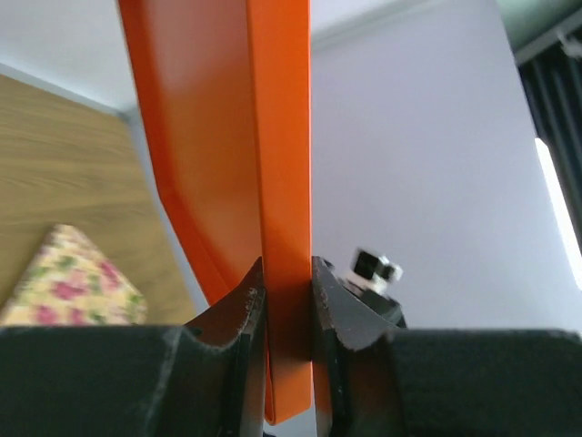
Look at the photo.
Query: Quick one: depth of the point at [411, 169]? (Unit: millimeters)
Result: 892mm, roughly.
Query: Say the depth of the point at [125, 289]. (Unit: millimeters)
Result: Close to 629mm.
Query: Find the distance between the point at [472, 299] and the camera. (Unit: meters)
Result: Its depth is about 0.909m.
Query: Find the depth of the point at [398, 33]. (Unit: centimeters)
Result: About 86.0cm from the camera.
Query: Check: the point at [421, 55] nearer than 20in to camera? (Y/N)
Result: N
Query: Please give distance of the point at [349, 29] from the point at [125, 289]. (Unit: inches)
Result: That's roughly 30.1in.
